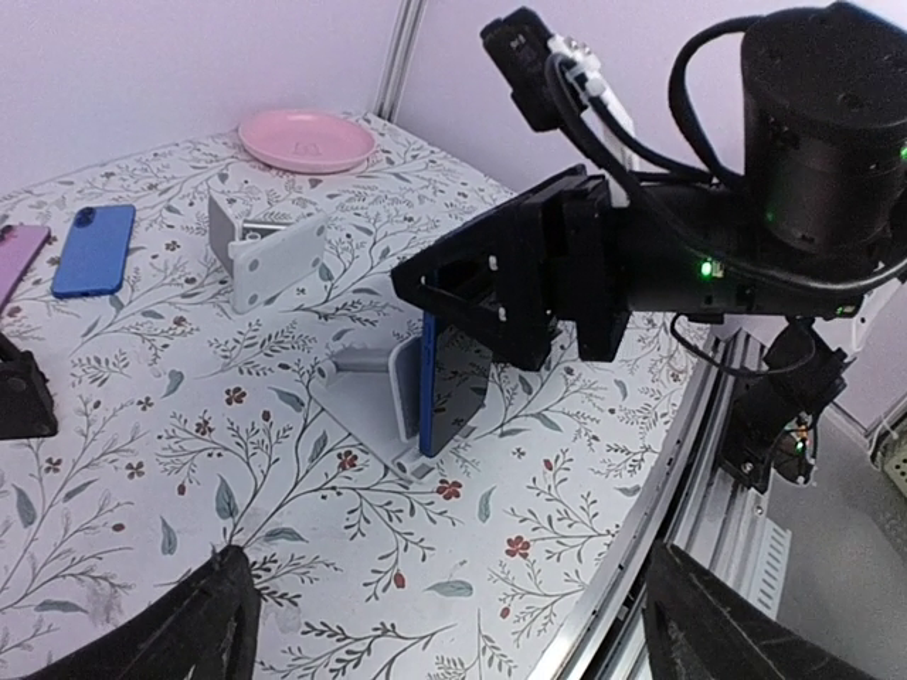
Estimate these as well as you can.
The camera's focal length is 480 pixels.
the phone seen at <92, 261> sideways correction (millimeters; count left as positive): 335
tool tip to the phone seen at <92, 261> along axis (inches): 11.7
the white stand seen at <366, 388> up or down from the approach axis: down
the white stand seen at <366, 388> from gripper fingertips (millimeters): 282
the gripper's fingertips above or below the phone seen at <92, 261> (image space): below
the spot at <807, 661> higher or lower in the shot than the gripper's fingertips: lower
